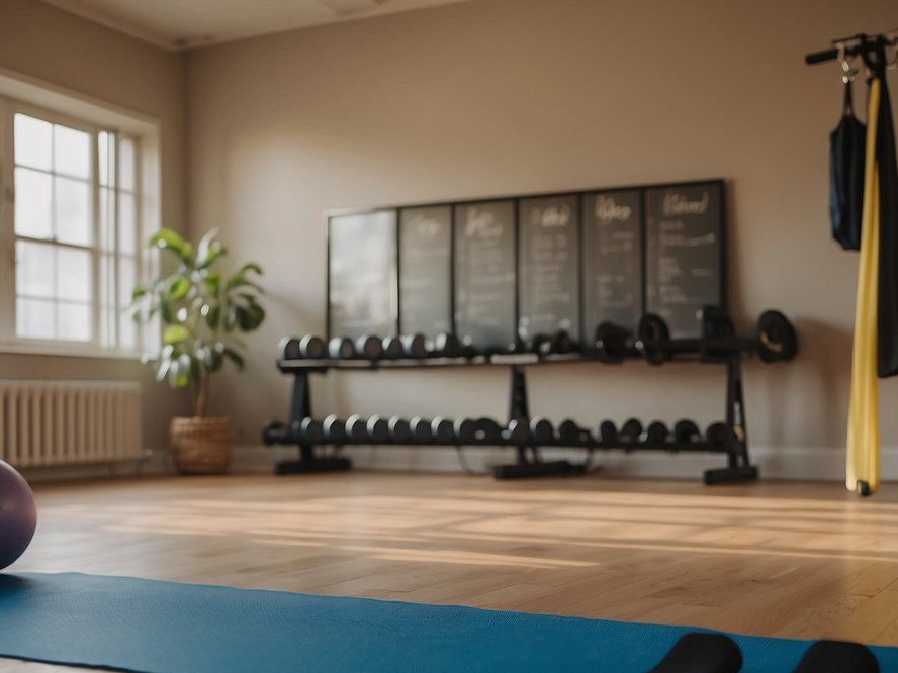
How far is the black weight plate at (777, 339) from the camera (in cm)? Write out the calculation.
Edge pixels: (773, 309), (773, 363)
Physical size ≈ 27.8 cm
Size in the image = 363 - 309 = 54 px
Focal length ≈ 1100 px
Distance from the camera = focal length · physical size / size in the image = 1100 · 27.8 / 54 = 566.3 cm
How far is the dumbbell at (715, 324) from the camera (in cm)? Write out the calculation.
Edge pixels: (699, 321), (733, 322)
Physical size ≈ 17.3 cm
Size in the image = √((733 - 699)² + (322 - 321)²) = 34 px
Distance from the camera = focal length · physical size / size in the image = 1100 · 17.3 / 34 = 559.7 cm
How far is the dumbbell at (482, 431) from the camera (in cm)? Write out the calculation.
Edge pixels: (457, 431), (503, 430)
Physical size ≈ 25.6 cm
Size in the image = √((503 - 457)² + (431 - 430)²) = 46 px
Distance from the camera = focal length · physical size / size in the image = 1100 · 25.6 / 46 = 612.2 cm
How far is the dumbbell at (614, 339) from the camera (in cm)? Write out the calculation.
Edge pixels: (612, 322), (612, 363)
Physical size ≈ 21.7 cm
Size in the image = 363 - 322 = 41 px
Distance from the camera = focal length · physical size / size in the image = 1100 · 21.7 / 41 = 582.2 cm
